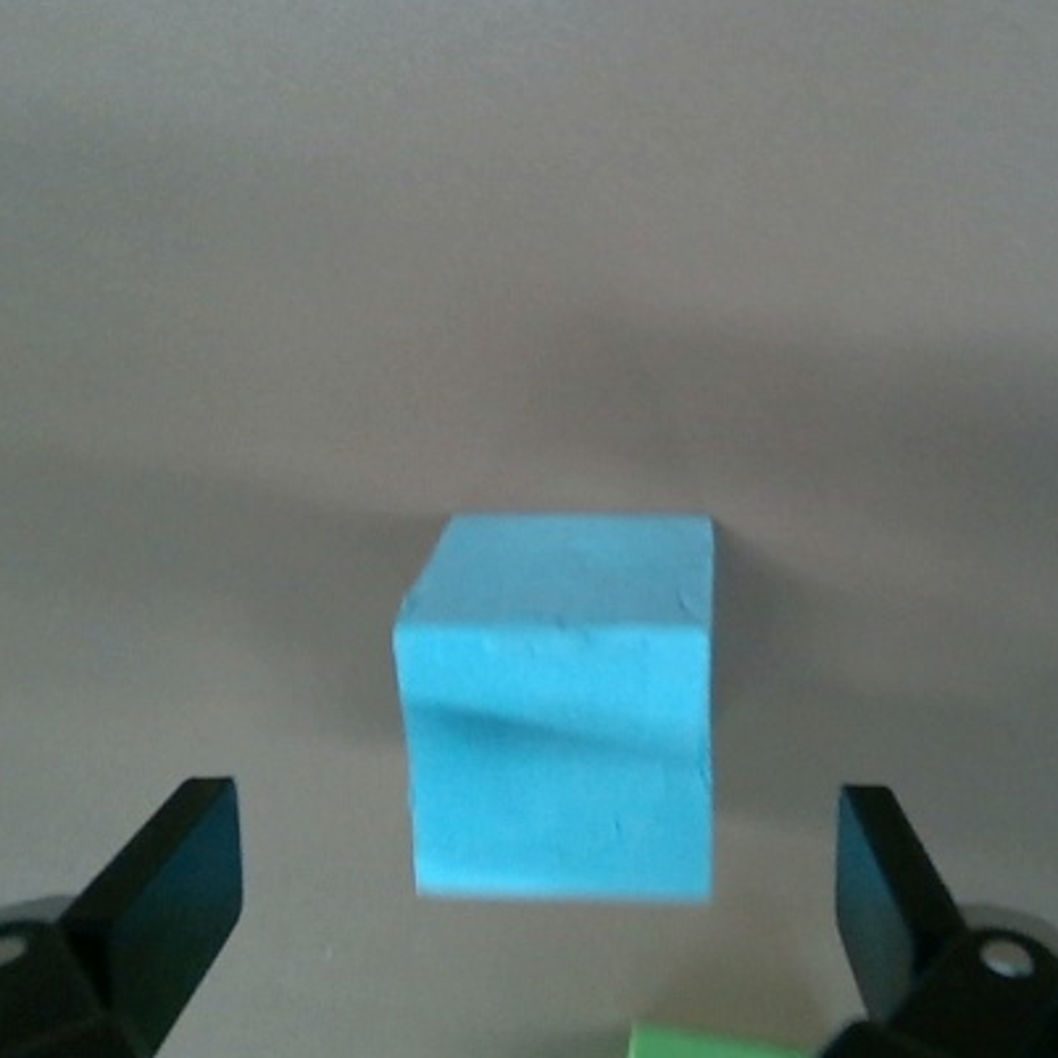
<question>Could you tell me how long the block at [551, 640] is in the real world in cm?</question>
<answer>About 7.9 cm, I think.</answer>
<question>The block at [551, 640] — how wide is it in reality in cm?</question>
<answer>I'd estimate 5.5 cm.</answer>
